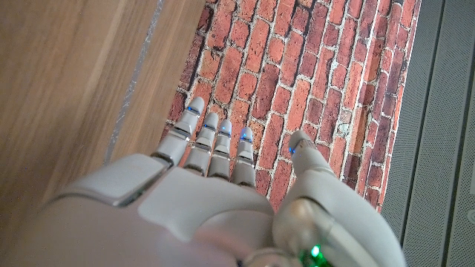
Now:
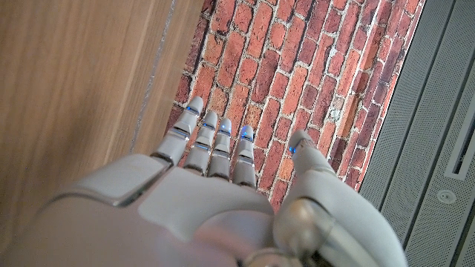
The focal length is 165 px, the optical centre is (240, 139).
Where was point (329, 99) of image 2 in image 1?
[336, 113]
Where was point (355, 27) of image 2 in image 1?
[354, 40]
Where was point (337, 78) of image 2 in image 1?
[341, 90]
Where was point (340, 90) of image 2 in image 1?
[346, 102]
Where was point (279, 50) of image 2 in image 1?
[279, 64]
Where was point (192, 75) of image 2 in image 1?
[187, 91]
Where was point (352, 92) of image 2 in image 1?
[359, 104]
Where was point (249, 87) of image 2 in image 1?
[249, 102]
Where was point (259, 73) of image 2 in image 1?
[259, 88]
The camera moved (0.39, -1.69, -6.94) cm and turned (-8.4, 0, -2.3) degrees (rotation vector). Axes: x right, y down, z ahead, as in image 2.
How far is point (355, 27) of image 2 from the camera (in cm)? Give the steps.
In image 1: (354, 40)
Lens distortion: small, but non-square pixels can throw off triangulation
Depth ≈ 66.3 cm
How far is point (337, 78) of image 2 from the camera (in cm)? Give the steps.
In image 1: (341, 90)
Lens distortion: small
Corrected for the turn = (341, 90) rotated by (8.4, 0, 2.3) degrees = (349, 67)
Shift in x = 349 − 337 = 12 px
Pixels from centre = 349 − 240 = 109 px
Depth = (focal length × move right − pixels from centre × move ahead) ÷ shift = (165 × 0.39 − 109 × (-6.94)) ÷ 12 = (64.35 − (-756.46)) ÷ 12 = 820.81 ÷ 12 = 68.4 cm
